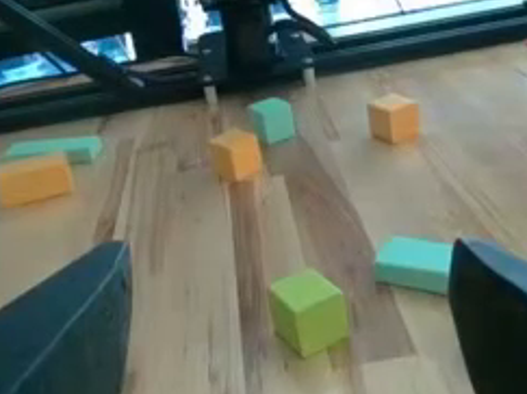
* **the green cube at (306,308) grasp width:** 39 mm
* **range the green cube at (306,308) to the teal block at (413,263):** 80 mm
